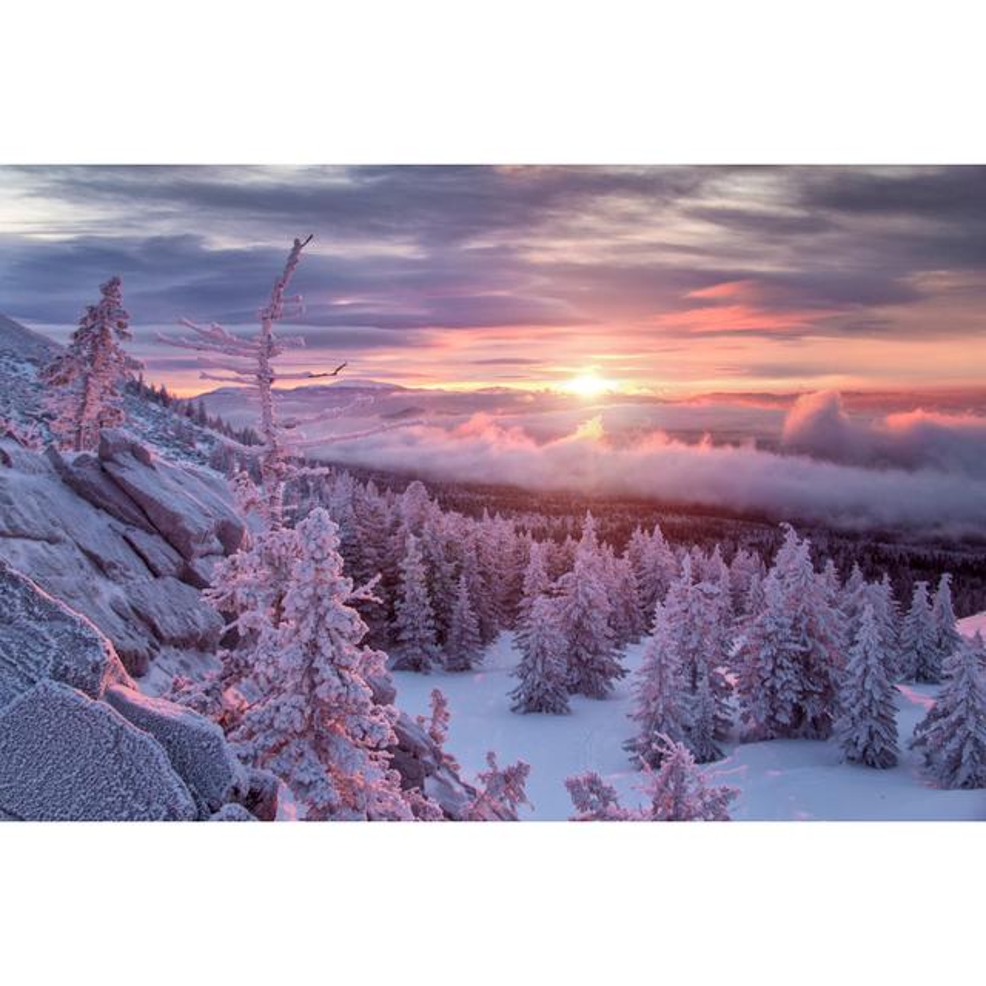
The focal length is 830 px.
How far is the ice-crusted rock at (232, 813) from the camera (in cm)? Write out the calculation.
Endpoints: (207, 818), (257, 818)
Actual span ~ 37.8 cm
Span in pixels = 257 - 207 = 50 px
Distance = focal length * actual span / span in pixels = 830 * 37.8 / 50 = 627.5 cm
